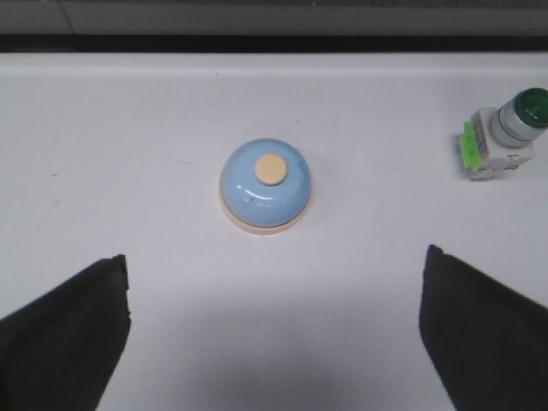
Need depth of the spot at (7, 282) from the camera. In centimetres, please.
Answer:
25.5 centimetres.
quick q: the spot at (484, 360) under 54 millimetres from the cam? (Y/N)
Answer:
N.
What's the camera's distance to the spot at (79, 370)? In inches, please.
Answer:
3.1 inches.
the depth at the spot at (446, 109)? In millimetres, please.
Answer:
328 millimetres.
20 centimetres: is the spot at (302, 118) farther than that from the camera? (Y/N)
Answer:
Y.
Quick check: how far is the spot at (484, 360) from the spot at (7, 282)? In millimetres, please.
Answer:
269 millimetres.
